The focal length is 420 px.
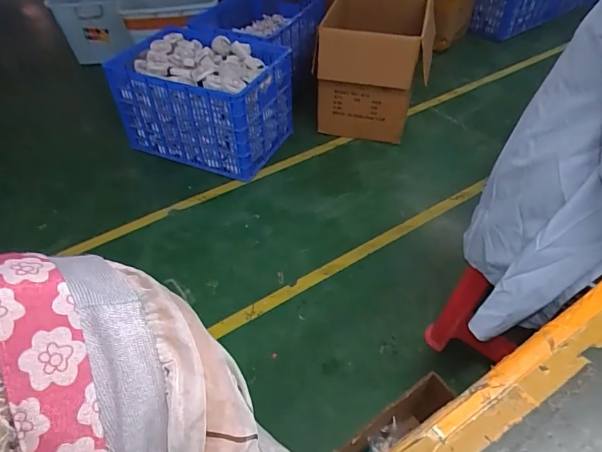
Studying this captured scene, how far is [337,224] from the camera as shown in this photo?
64.36 inches

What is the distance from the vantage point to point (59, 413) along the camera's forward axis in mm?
172

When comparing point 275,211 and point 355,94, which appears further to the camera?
point 355,94

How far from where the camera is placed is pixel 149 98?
1707 mm

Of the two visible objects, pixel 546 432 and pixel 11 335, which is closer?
pixel 11 335

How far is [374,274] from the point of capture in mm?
1441

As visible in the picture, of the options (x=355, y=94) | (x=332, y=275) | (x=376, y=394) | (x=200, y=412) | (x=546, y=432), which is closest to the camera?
(x=200, y=412)

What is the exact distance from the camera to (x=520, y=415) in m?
0.41

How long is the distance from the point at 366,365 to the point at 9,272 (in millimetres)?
1120

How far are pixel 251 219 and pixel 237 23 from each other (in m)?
1.20

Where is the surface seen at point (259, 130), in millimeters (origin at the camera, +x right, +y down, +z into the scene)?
(-170, -386, 1723)

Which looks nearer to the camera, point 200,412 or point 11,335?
point 11,335

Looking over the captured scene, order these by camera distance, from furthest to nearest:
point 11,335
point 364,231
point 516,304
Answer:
point 364,231, point 516,304, point 11,335

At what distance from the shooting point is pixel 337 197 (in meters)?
1.69

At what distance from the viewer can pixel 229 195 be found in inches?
67.86

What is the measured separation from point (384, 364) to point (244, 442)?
104.8 cm

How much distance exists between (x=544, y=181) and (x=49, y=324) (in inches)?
30.61

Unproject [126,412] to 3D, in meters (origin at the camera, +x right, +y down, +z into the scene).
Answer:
(-0.075, 0.080, 0.181)

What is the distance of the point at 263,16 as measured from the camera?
2.29 m

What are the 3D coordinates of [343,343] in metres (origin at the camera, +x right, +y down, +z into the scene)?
(0.126, 0.349, 1.257)

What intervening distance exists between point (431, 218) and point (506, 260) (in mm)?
808

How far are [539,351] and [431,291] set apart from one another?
928 mm

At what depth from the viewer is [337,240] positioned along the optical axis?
159.3cm
